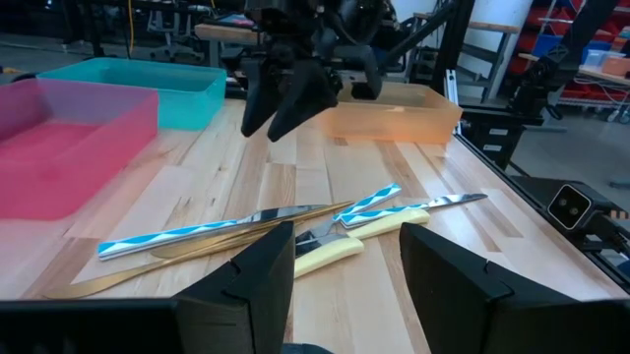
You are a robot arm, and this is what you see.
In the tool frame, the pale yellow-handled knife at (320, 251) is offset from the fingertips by 0.9 centimetres to the left, 10.1 centimetres down and 14.8 centimetres forward.
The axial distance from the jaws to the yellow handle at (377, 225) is 20.2 centimetres.
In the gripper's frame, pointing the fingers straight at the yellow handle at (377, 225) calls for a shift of 5.1 centimetres to the right and 10.4 centimetres down.
